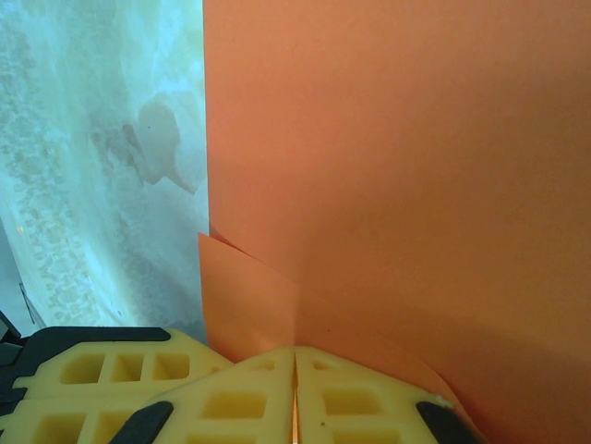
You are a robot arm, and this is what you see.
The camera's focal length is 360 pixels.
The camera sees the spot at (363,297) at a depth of seven centimetres.
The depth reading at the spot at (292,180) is eight centimetres.
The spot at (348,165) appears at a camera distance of seven centimetres.
